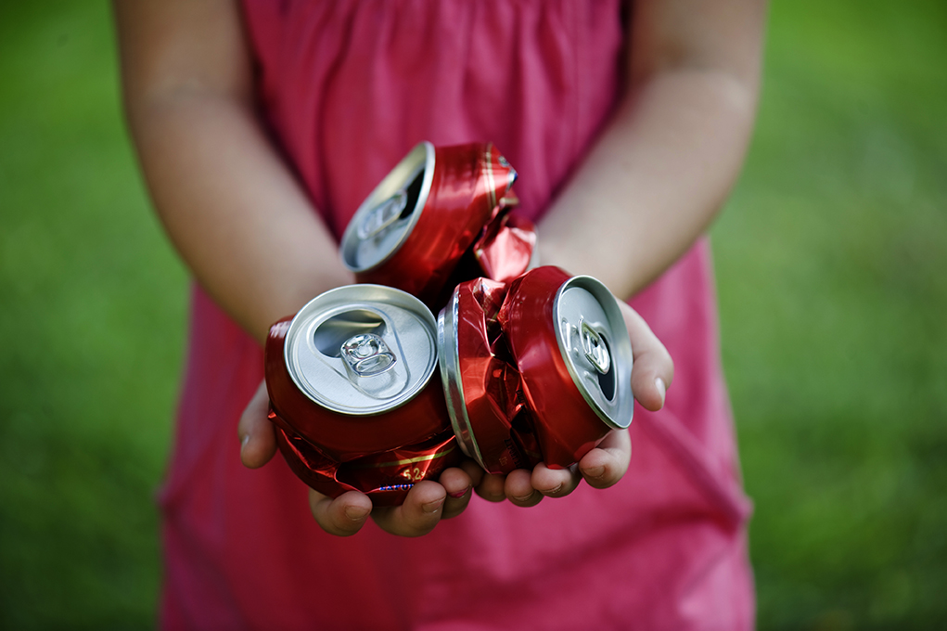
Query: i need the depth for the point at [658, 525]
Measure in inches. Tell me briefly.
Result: Looks like 20.4in.
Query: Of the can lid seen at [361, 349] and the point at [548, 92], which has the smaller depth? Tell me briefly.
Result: The can lid seen at [361, 349], it seems.
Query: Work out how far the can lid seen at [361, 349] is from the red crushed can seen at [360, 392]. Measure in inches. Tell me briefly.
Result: approx 0.6in
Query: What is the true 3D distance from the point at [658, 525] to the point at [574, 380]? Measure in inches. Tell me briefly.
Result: approx 6.8in
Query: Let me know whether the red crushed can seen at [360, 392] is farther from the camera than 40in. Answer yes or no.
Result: No.
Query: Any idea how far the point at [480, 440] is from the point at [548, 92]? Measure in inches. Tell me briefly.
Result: Roughly 7.6in in a straight line.
